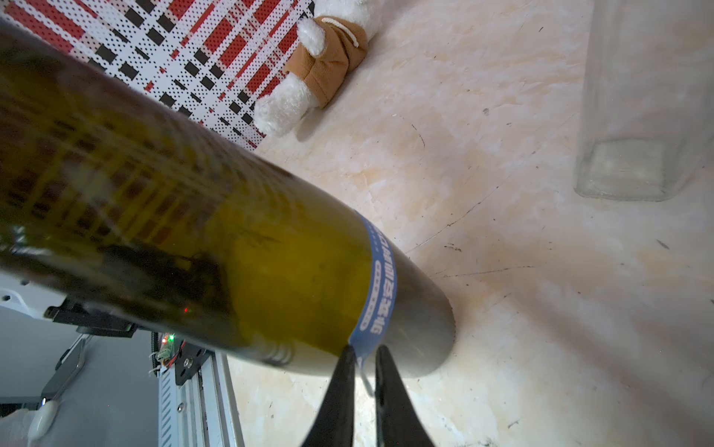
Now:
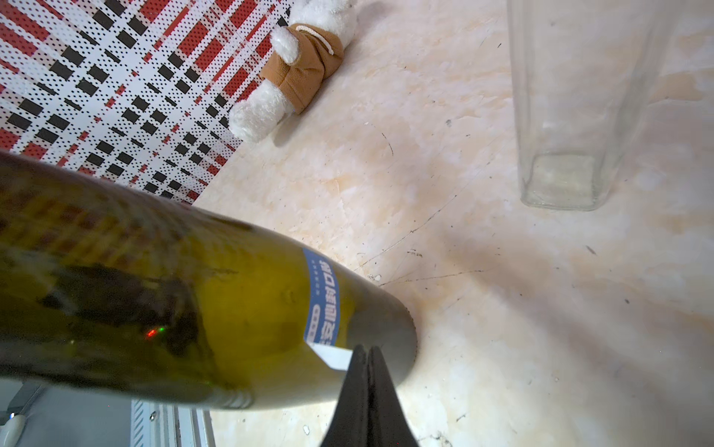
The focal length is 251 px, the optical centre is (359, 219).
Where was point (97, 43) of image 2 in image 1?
[128, 40]
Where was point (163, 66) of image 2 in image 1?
[189, 63]
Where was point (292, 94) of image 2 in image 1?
[317, 88]
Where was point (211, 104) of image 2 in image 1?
[234, 100]
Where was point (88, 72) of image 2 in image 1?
[120, 69]
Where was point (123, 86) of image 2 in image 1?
[151, 83]
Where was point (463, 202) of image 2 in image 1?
[506, 194]
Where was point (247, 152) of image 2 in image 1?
[269, 148]
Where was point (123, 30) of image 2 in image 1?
[152, 28]
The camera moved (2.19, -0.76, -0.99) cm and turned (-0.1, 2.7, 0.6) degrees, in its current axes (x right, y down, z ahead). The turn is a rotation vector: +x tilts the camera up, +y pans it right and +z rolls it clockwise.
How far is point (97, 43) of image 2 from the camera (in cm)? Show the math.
In image 1: (128, 40)
Lens distortion: small, but non-square pixels can throw off triangulation
Depth by eye ≈ 45.1 cm
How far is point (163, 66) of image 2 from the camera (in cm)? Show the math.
In image 1: (189, 63)
Lens distortion: small, but non-square pixels can throw off triangulation
Depth by eye ≈ 51.5 cm
